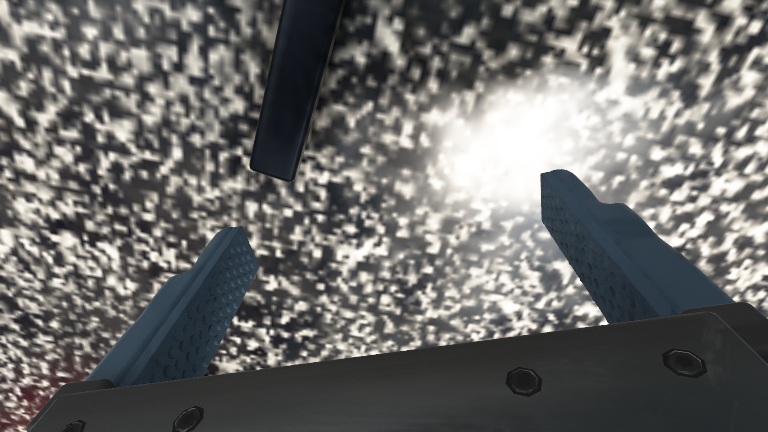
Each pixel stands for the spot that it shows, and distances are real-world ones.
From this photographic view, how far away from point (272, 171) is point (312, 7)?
79mm

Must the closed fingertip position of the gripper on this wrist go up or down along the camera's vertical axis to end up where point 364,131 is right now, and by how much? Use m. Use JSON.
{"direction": "up", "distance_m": 0.046}

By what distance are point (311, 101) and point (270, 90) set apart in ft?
0.06

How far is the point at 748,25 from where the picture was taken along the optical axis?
0.596ft

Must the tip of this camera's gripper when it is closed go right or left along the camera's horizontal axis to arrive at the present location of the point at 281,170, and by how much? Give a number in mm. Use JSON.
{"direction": "left", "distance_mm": 54}

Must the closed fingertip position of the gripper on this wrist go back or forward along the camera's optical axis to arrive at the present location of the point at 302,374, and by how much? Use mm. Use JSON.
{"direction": "back", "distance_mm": 87}

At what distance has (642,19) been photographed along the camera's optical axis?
0.596ft

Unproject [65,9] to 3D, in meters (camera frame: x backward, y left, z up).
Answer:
(-0.186, 0.147, 0.095)

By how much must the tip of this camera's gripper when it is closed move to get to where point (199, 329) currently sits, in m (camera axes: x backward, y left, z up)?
(0.035, 0.056, -0.031)

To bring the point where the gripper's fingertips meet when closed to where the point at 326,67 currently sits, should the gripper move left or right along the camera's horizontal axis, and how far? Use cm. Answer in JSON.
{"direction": "left", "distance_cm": 2.9}

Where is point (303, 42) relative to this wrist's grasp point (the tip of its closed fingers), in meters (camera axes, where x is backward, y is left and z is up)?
(-0.023, 0.037, 0.078)

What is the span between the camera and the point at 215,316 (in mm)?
126

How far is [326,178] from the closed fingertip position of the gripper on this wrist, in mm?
81

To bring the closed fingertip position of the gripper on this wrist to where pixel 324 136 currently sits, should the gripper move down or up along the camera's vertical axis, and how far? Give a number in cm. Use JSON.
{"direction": "up", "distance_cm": 4.4}

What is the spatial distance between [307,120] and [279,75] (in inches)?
0.92

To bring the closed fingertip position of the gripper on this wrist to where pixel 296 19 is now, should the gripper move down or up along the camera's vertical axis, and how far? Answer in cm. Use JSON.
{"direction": "up", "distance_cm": 8.6}

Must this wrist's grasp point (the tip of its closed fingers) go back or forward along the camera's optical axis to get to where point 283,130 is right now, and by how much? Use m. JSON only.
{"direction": "forward", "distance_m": 0.042}

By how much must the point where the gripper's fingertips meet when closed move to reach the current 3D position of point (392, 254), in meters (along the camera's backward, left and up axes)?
(-0.092, -0.003, -0.021)

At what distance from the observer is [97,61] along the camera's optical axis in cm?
19.6

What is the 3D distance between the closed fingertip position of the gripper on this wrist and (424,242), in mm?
91
